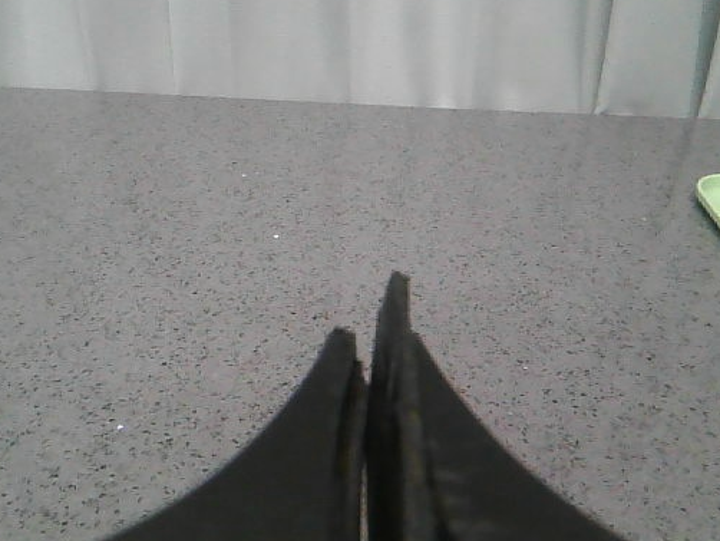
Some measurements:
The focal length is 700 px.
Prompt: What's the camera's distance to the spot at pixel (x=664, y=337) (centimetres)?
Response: The spot at pixel (x=664, y=337) sits about 42.1 cm away.

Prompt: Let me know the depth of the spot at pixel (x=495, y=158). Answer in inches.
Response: The depth is 25.2 in.

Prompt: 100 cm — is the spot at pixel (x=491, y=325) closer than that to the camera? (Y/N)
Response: Y

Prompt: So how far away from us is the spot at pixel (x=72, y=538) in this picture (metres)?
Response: It's about 0.305 m away.

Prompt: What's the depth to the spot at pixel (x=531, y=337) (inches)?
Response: Roughly 16.5 in.

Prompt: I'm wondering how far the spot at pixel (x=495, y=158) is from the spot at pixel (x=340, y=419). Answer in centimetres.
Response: That's roughly 57.4 cm.

